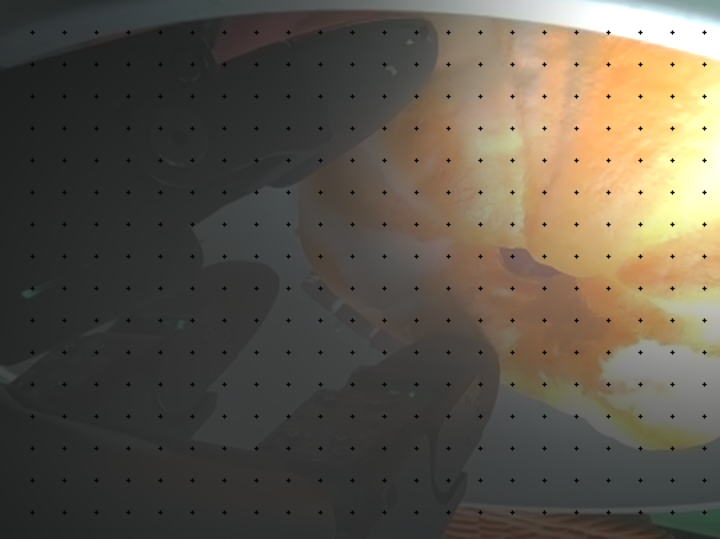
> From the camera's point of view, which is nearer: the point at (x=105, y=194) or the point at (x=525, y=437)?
The point at (x=105, y=194)
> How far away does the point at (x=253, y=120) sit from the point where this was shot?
3.3 in
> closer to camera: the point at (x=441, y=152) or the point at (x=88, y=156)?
The point at (x=88, y=156)
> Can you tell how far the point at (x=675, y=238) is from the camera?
4.3 in
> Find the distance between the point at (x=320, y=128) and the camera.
3.5 in
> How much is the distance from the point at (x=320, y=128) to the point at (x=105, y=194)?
1.1 in
